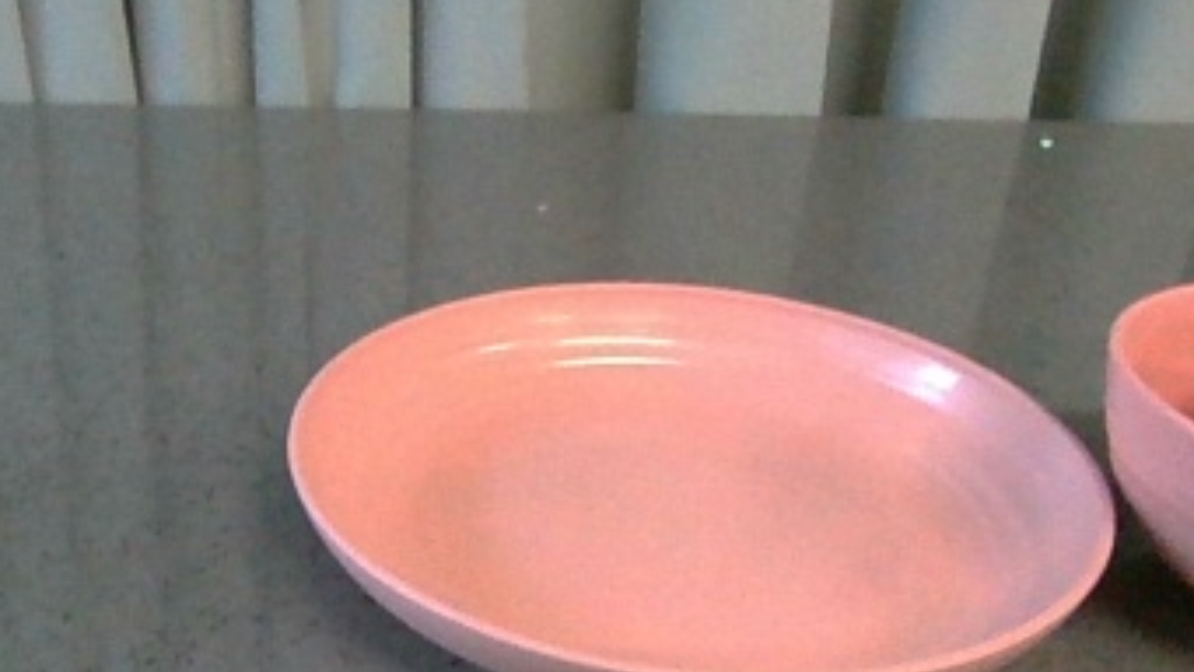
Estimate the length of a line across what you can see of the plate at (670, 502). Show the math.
Physical span ~ 18.2 cm
Opposite edges: (292, 467), (1108, 541)
Apparent span = sqrt((1108 - 292)**2 + (541 - 467)**2) = 819 px
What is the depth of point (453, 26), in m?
0.695
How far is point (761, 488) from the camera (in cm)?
36.7
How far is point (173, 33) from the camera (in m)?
0.692
